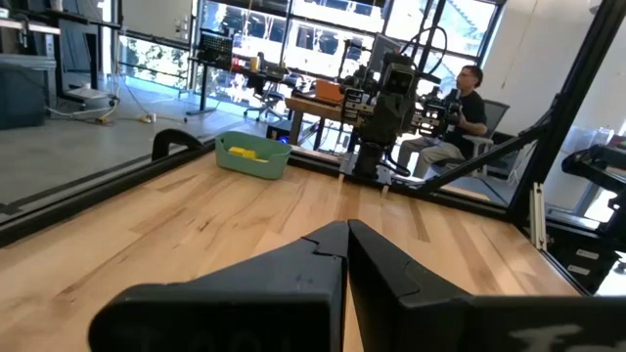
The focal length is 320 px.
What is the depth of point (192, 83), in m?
4.604
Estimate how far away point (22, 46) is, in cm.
308.8
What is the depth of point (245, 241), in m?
0.430
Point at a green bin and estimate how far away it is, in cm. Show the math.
Location: (229, 140)
Edges: (216, 146), (285, 163)
Size in the image = sqrt((285 - 216)^2 + (163 - 146)^2) = 71 px
True size ≈ 14.6 cm
Depth = focal length * true size / size in the image = 320 * 14.6 / 71 = 65.8 cm
